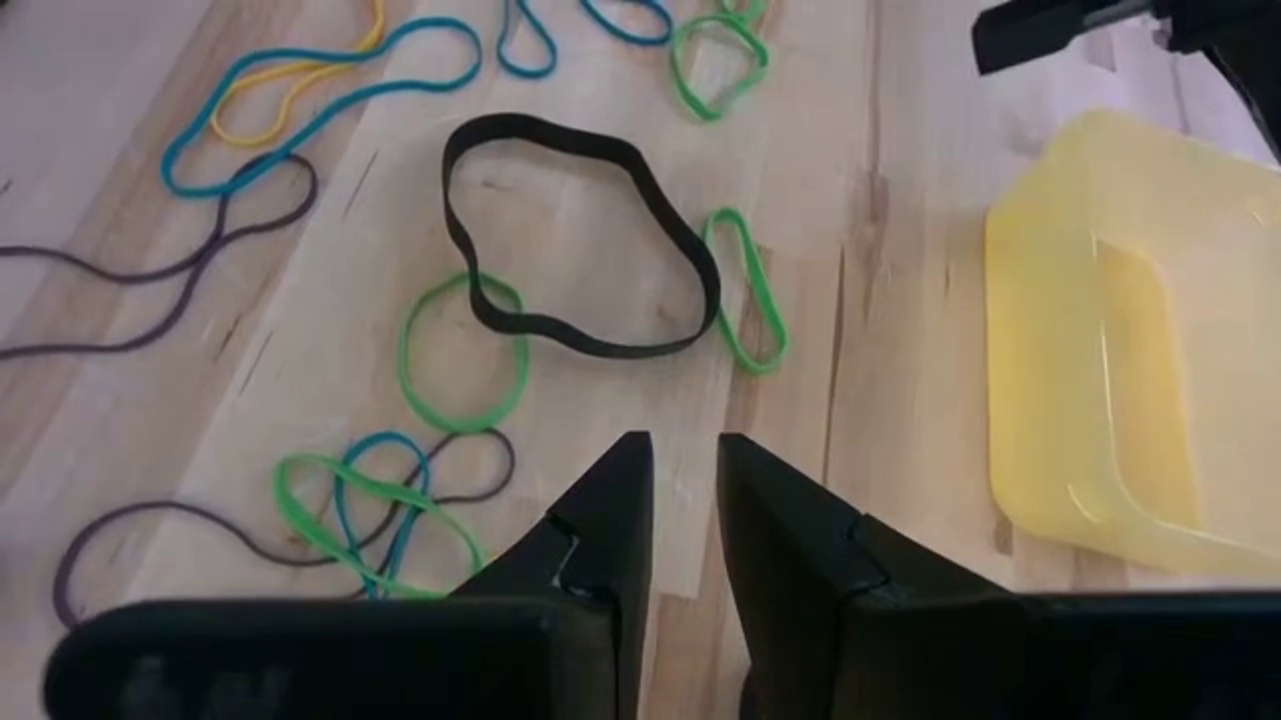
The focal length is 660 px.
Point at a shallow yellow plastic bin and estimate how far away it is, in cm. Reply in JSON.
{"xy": [1135, 227], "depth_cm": 33.5}
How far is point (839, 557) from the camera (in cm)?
6.7
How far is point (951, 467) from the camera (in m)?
0.276
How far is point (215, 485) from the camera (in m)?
0.211
